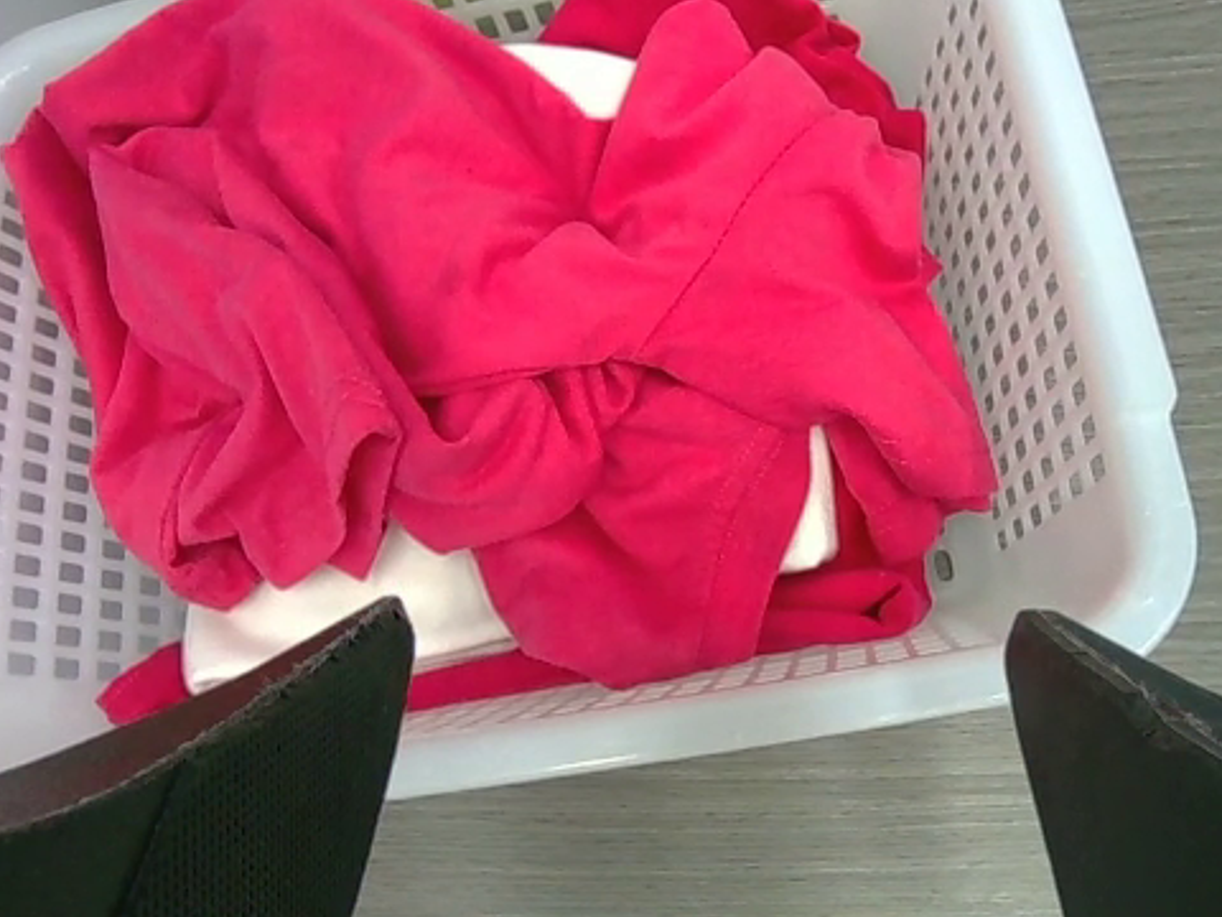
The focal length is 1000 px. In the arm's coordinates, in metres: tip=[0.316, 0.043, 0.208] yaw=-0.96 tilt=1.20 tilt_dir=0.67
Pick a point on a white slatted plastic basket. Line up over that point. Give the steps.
White slatted plastic basket: at (39, 607)
Spot straight below the gripper: (783, 697)
Error right in the image ≈ -0.238 m
Error up in the image ≈ 0.038 m
Image right, in the arm's axes = (cos(yaw), sin(yaw)) = (cos(-0.96), sin(-0.96)) = (0.574, -0.819)
Image up, in the arm's axes = (-sin(yaw), cos(yaw)) = (0.819, 0.574)
Move = error right · image right + error up · image up = -0.238 · (0.574, -0.819) + 0.038 · (0.819, 0.574) = (-0.105, 0.217) m
New position = tip + move = (0.316, 0.043) + (-0.105, 0.217) = (0.211, 0.260) m
Distance to move = √((-0.105)² + 0.217²) = 0.241 m
Lined up before moving (within 0.02 m)? 0.241 ≥ 0.02, so no
